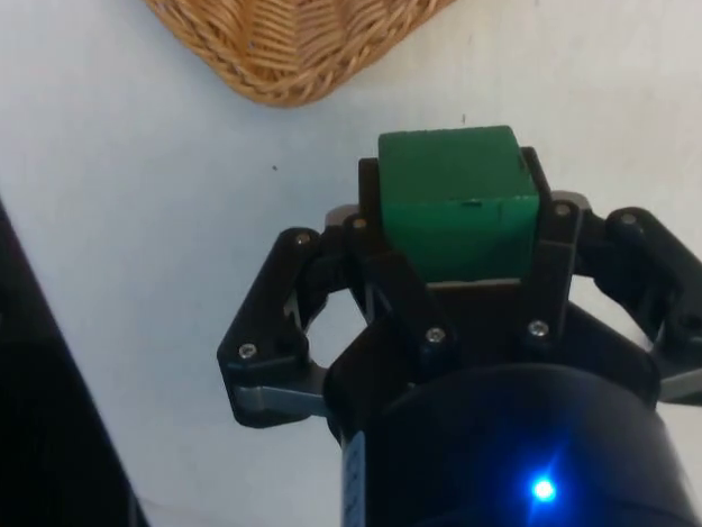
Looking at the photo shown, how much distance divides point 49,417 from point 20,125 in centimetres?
133.5

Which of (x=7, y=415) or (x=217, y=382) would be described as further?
(x=7, y=415)

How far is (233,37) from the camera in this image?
1.021 ft

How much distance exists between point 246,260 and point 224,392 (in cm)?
12.7

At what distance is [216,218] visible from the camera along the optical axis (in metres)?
0.43

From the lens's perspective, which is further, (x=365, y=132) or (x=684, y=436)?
(x=684, y=436)

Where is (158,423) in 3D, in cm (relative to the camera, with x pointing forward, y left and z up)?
(54.6, 15.3, -12.7)

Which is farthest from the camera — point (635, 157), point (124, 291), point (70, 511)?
point (70, 511)

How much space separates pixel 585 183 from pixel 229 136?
0.686ft

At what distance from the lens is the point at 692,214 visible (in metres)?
0.41

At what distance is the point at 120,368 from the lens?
0.51m

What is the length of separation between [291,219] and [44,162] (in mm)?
151

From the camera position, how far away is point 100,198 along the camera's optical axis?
1.404 ft

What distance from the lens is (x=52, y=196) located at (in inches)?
16.90

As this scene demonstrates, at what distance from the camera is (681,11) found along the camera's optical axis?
0.34 m

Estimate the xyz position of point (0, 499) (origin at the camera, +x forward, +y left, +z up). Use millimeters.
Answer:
(1595, 815, -549)

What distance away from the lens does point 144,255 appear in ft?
1.48
